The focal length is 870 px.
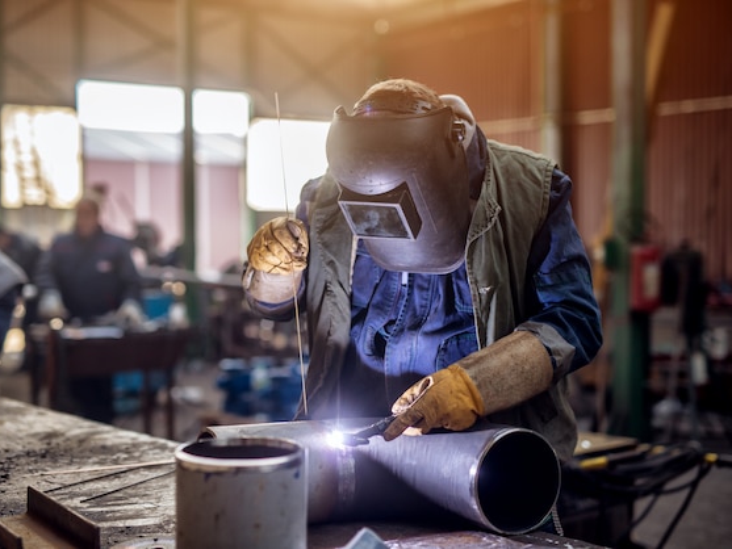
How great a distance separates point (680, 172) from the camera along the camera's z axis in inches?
409

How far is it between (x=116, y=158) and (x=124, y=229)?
1.57 metres

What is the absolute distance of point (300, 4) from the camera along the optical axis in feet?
44.0

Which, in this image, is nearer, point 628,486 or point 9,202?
point 628,486

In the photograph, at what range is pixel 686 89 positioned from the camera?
1033cm

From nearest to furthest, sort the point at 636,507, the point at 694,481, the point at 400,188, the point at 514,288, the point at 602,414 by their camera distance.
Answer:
the point at 400,188 < the point at 514,288 < the point at 694,481 < the point at 636,507 < the point at 602,414

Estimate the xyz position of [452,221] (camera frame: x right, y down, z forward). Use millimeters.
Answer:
(170, -105, 1721)

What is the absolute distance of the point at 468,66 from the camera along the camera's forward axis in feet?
42.4

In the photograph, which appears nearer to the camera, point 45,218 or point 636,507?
point 636,507

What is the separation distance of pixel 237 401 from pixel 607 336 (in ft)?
13.4

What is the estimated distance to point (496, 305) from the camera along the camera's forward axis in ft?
6.00

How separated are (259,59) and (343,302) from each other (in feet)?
39.1

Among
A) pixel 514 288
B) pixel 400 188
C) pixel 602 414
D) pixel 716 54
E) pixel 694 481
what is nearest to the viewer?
pixel 400 188

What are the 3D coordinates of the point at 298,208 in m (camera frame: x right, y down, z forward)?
(-0.17, -0.16, 2.15)

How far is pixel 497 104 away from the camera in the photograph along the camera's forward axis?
490 inches

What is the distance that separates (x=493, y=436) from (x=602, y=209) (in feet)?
33.5

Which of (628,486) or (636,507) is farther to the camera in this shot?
(636,507)

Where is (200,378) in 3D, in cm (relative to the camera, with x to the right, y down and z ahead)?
(-186, 117, 979)

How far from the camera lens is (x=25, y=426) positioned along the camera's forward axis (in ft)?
7.96

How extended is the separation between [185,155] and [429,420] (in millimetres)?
9095

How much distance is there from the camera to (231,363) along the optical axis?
6519mm

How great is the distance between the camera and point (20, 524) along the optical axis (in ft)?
4.89

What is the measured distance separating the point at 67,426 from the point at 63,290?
4.26 meters
